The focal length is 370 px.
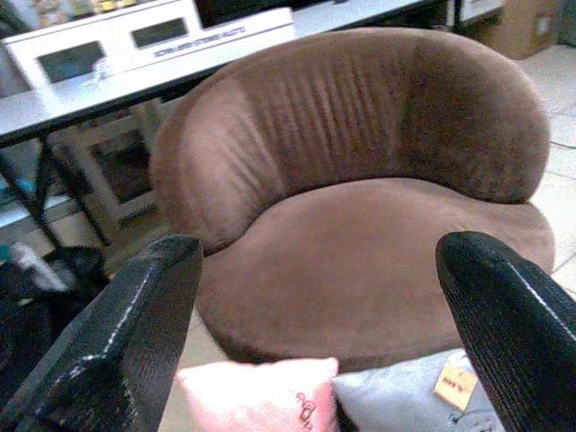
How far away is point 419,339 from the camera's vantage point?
58.5 centimetres

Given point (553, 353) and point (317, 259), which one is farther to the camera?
point (317, 259)

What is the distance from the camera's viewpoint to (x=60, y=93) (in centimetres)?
117.2

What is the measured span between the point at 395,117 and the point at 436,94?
107 millimetres

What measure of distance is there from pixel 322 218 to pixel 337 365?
0.35m

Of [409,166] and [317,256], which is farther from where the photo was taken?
[409,166]

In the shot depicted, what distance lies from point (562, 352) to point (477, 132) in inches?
32.34

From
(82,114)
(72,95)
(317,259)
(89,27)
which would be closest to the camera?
(317,259)

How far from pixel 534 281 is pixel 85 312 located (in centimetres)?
8.9

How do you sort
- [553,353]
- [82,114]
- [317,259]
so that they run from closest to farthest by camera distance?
[553,353]
[317,259]
[82,114]

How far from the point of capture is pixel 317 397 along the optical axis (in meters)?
0.57

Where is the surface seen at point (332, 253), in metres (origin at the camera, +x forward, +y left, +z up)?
(0.733, -0.082, -0.074)

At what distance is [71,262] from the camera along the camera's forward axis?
1125 mm

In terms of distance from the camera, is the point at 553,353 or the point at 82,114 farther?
the point at 82,114

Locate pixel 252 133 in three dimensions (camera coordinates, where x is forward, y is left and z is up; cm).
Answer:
(91.9, 9.7, 20.4)

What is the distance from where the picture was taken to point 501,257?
0.09 metres

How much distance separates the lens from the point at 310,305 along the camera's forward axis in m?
0.66

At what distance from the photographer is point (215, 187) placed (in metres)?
0.83

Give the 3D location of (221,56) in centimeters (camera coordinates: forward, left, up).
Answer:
(109.3, 20.6, 47.4)

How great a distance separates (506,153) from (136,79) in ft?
3.22

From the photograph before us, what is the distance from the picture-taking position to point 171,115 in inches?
34.08

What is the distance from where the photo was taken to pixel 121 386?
0.06 metres

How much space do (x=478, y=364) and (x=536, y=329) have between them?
0.081 ft
